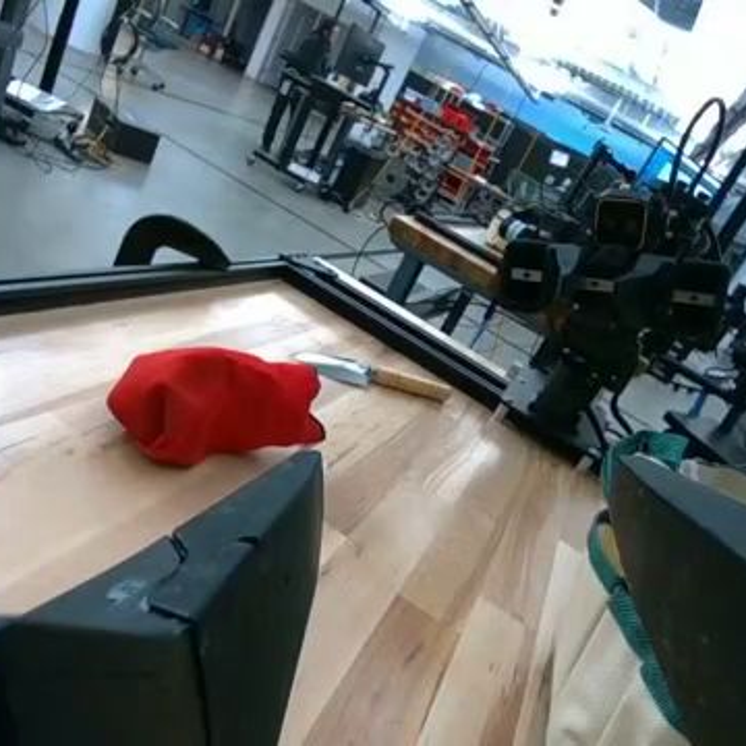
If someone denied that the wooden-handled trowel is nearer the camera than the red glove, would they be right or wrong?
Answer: right
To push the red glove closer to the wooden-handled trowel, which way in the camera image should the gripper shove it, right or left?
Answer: right
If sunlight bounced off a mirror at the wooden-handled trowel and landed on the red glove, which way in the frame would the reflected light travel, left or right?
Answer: left
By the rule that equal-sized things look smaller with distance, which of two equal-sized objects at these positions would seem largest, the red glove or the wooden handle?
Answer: the red glove
